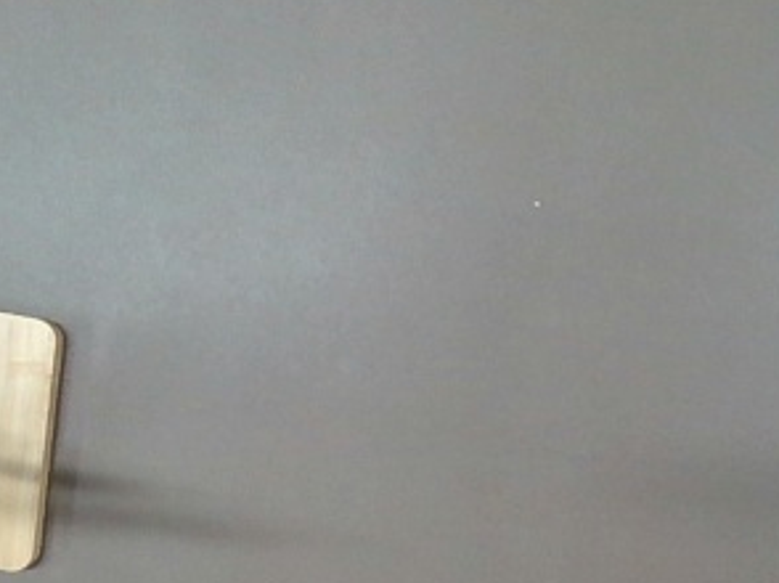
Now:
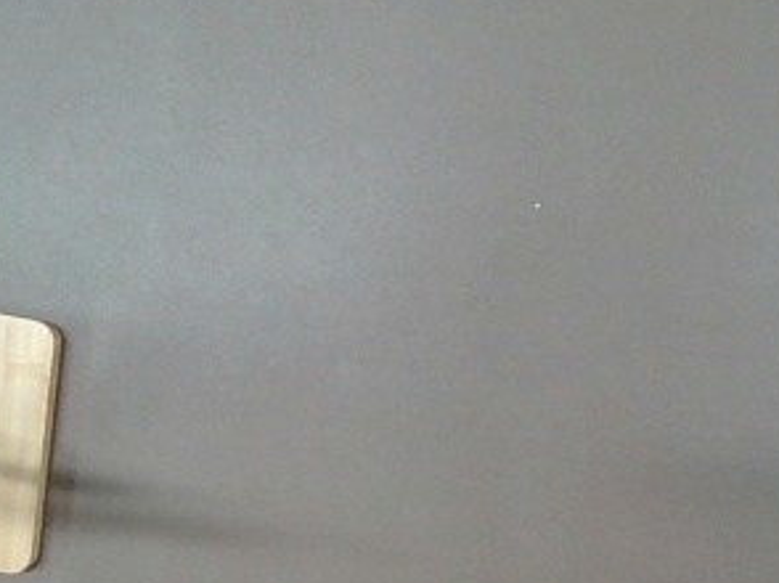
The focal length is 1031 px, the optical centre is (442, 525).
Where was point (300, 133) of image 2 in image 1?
[301, 132]
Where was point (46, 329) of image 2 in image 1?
[48, 328]
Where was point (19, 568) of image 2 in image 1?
[21, 566]
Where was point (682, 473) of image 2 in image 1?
[681, 470]
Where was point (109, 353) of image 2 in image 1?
[111, 352]
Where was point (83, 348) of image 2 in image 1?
[85, 346]
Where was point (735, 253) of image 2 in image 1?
[734, 251]
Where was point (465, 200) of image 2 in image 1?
[465, 198]
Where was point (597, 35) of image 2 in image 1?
[596, 35]
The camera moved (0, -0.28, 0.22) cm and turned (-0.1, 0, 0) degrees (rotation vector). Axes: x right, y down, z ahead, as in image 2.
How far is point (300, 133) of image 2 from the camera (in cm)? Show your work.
Match in image 1: (301, 132)
Lens distortion: small
Without the rotation = (301, 132) rotated by (0.1, 0, 0) degrees = (301, 130)
Shift in y = 130 - 133 = -3 px, too small to triangulate
Depth by eye ≈ 60.1 cm
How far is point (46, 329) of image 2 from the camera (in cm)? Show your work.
Match in image 1: (48, 328)
Lens distortion: small
Without the rotation = (48, 328) rotated by (0.1, 0, 0) degrees = (48, 326)
Shift in y = 326 - 329 = -3 px, too small to triangulate
Depth by eye ≈ 61.6 cm
